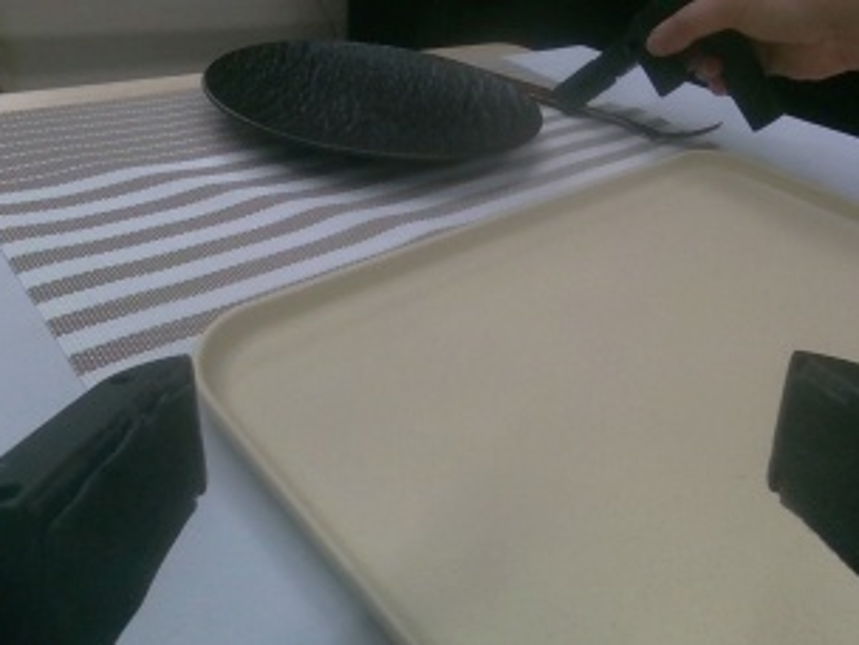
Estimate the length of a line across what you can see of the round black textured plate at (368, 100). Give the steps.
Physical size ≈ 20.4 cm
Edges: (204, 76), (540, 124)
Size in pixels = √((540 − 204)² + (124 − 76)²) = 339 px
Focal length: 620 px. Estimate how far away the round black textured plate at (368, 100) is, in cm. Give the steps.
Distance from the camera = focal length × physical size ÷ size in pixels = 620 × 20.4 ÷ 339 = 37.3 cm
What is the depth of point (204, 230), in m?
0.274
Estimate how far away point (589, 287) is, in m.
0.271
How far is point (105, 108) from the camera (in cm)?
36.7
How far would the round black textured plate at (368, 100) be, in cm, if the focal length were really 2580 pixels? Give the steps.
Distance from the camera = focal length × physical size ÷ size in pixels = 2580 × 20.4 ÷ 339 = 155.3 cm
